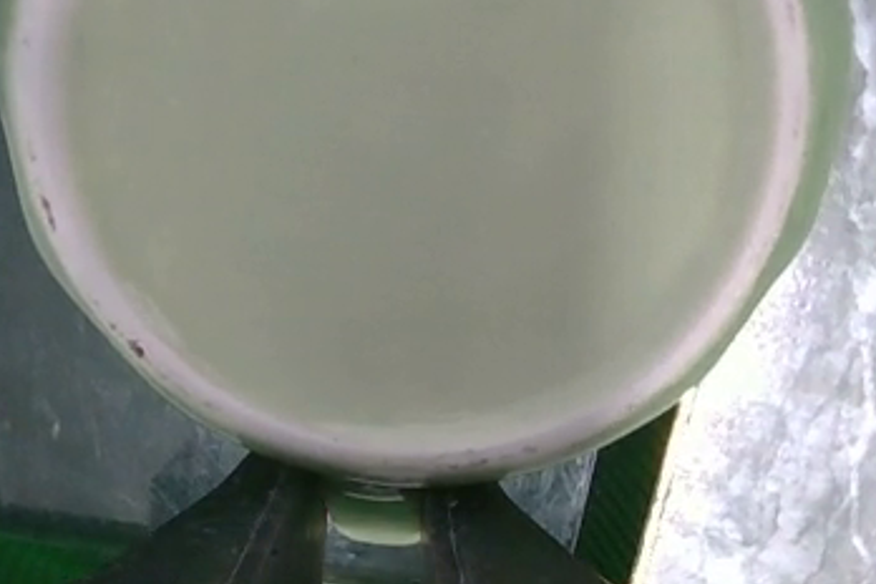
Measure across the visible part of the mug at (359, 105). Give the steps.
Actual span: about 8.2 cm
Edges: (1, 105), (847, 105)
Span in the image = 847 - 1 = 846 px
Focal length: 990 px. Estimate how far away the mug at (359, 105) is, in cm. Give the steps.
Depth = focal length * actual span / span in the image = 990 * 8.2 / 846 = 9.6 cm
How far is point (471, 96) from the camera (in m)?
0.094
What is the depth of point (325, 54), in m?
0.093
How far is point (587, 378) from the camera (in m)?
0.101
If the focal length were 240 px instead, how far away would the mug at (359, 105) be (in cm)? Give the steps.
Depth = focal length * actual span / span in the image = 240 * 8.2 / 846 = 2.3 cm
